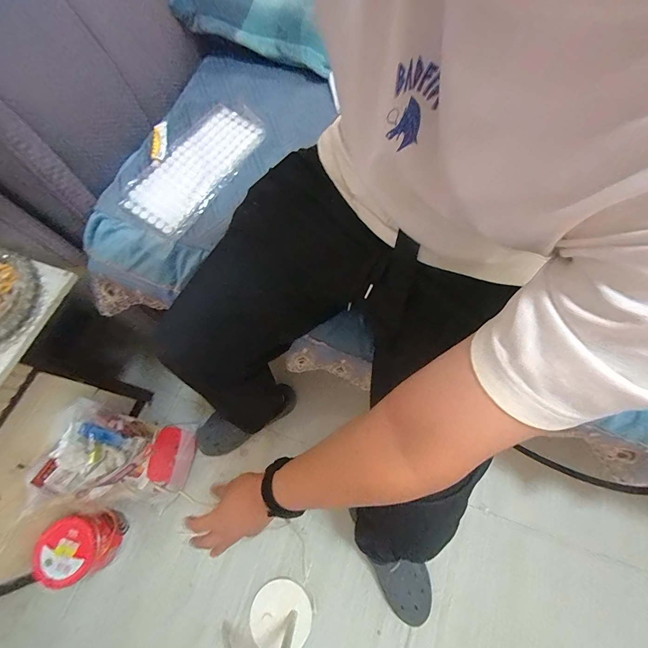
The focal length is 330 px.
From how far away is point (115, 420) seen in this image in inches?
27.98

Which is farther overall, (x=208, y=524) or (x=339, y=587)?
(x=339, y=587)

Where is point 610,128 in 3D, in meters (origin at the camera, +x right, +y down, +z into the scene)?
(0.127, -0.086, 0.146)

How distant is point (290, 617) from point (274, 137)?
3.330 ft

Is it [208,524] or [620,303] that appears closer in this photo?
[620,303]

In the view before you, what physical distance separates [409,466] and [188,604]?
831 mm

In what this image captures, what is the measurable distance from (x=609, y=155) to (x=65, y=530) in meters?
1.05

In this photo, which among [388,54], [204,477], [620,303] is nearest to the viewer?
[620,303]

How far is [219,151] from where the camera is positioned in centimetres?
62.3

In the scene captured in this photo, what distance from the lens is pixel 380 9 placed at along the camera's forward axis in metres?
0.18

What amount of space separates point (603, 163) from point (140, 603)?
1.11m

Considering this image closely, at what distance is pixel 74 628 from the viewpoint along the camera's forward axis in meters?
0.76

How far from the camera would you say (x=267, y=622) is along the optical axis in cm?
72.6

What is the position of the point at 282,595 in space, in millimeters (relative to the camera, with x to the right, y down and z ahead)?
(-96, 628, 762)

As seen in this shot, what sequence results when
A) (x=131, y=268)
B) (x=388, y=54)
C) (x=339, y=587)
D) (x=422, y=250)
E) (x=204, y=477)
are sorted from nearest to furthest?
1. (x=388, y=54)
2. (x=422, y=250)
3. (x=131, y=268)
4. (x=339, y=587)
5. (x=204, y=477)

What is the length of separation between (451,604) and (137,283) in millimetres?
952

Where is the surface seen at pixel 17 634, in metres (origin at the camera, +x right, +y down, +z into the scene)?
(-0.704, 0.712, 0.758)

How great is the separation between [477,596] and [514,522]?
0.19 metres

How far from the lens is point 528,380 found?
0.20 m

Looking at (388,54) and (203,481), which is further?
(203,481)

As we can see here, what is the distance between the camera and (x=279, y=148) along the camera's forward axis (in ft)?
2.12

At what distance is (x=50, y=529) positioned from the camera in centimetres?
71.9

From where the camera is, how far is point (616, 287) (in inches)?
6.38
